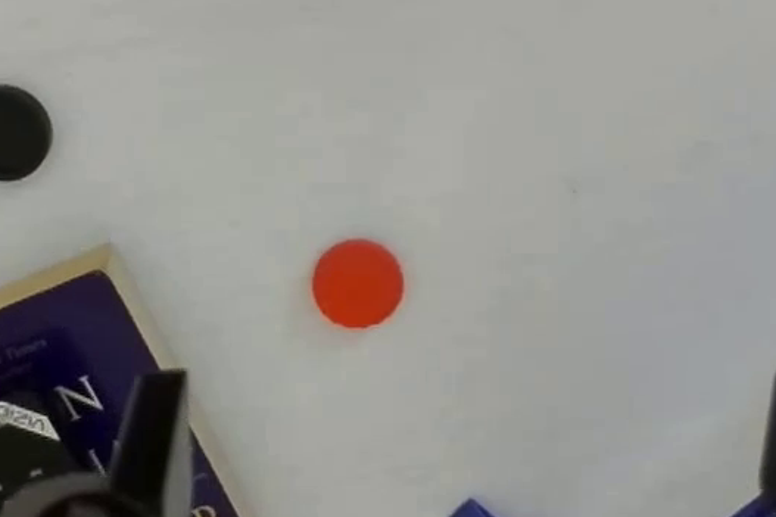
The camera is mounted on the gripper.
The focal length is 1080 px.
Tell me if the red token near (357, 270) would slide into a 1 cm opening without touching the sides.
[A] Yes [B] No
B
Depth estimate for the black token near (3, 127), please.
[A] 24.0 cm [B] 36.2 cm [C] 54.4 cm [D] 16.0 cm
B
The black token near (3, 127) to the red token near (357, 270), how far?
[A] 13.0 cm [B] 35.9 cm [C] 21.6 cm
A
